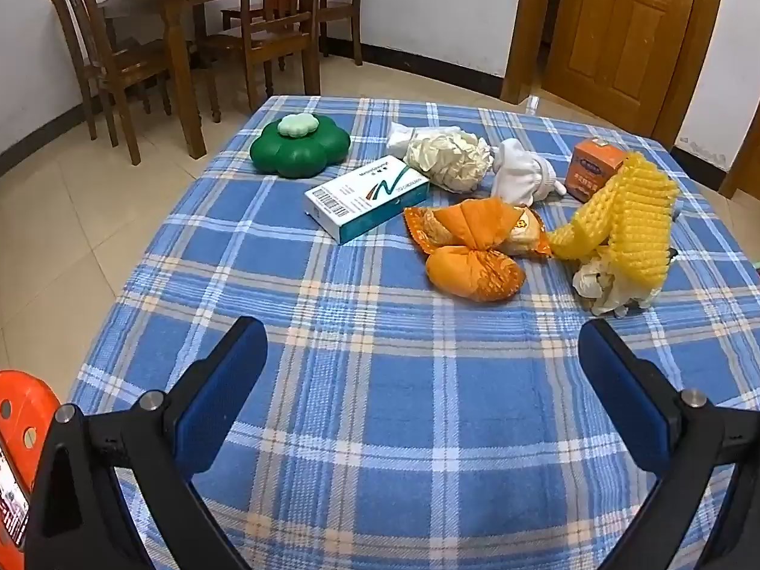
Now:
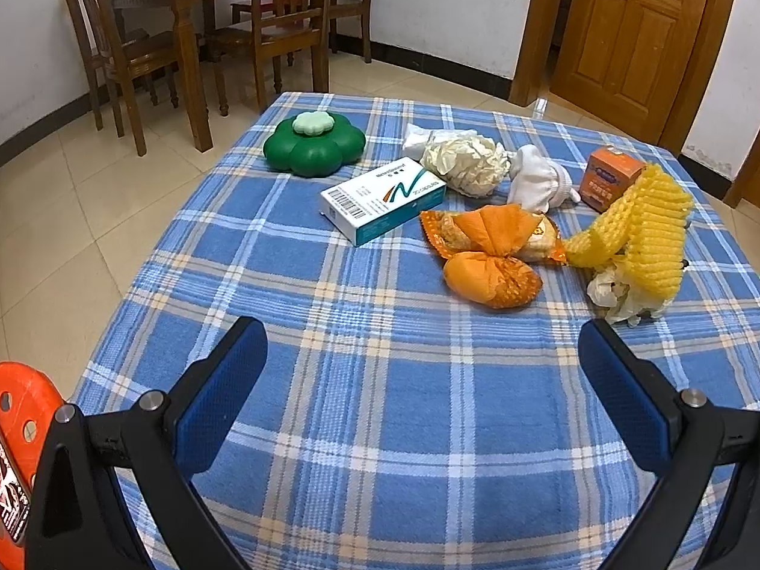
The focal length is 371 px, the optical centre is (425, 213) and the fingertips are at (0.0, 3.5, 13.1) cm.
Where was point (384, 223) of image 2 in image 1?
[368, 220]
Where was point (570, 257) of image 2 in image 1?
[555, 250]
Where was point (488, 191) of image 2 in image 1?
[471, 186]
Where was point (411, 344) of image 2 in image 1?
[394, 339]
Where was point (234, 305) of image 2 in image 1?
[222, 305]
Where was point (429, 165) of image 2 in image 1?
[412, 162]
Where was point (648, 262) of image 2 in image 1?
[632, 251]
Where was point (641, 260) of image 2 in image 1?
[624, 249]
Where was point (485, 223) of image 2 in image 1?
[465, 216]
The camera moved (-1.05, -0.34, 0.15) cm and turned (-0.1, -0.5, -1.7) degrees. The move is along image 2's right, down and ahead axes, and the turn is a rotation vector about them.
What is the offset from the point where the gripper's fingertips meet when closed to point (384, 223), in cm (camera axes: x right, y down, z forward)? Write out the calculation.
Same point in image 1: (368, 220)
Lens distortion: too large to triangulate
Depth ~ 27.0 cm
Right of the camera = (x - centre x) * depth / focal length = (384 - 425) * 27.0 / 371 = -3.0 cm
Down from the camera = (y - centre y) * depth / focal length = (223 - 213) * 27.0 / 371 = 0.7 cm
From the fingertips = (right, down, depth) - fingertips = (-3.0, 0.7, 27.0) - (0.0, 3.5, 13.1) = (-3.0, -2.8, 13.9) cm
If I closed now, would that point be between the fingertips? no
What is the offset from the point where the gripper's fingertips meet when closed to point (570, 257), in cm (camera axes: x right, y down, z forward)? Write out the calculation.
Same point in image 1: (555, 250)
Lens distortion: too large to triangulate
Depth ~ 25.5 cm
Right of the camera ~ 10.6 cm
Down from the camera ~ 3.2 cm
From the fingertips = (right, down, depth) - fingertips = (10.6, 3.2, 25.5) - (0.0, 3.5, 13.1) = (10.6, -0.3, 12.4) cm
If I closed now, would that point be between the fingertips? no
